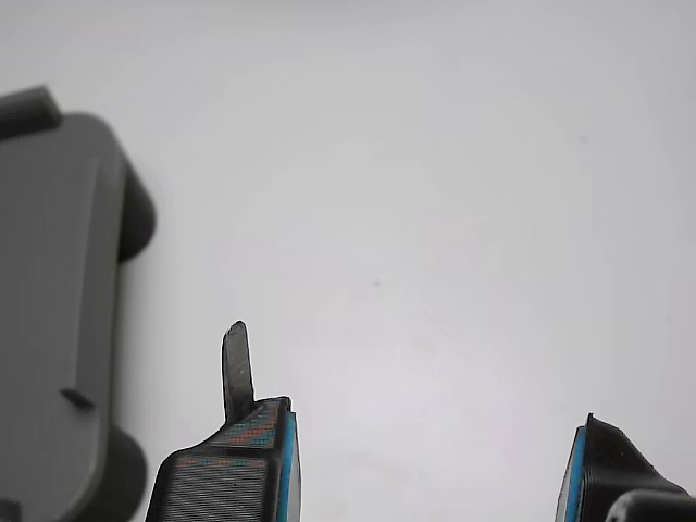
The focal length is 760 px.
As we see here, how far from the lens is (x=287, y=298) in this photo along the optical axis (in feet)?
1.007

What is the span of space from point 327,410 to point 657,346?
0.136m

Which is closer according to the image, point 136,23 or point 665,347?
point 665,347

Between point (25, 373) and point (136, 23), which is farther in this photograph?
point (136, 23)

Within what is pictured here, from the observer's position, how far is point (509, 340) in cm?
29.1

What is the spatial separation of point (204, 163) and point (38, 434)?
0.155m

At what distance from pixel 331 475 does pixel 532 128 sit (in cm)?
17.9

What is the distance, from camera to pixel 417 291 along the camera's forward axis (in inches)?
11.94

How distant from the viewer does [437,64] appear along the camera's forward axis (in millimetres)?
353

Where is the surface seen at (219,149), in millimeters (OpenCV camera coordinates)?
(-66, -60, 342)

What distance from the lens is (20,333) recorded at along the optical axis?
25.5cm

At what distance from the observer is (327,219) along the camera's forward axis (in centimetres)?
32.1

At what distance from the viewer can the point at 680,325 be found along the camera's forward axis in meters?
0.286

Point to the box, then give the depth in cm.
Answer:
[54,325], 25.4 cm

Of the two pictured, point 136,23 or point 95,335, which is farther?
point 136,23

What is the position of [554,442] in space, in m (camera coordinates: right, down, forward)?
(0.074, 0.063, 0.272)

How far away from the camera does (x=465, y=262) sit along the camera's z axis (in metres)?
0.307

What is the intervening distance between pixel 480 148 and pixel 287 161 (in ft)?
0.285
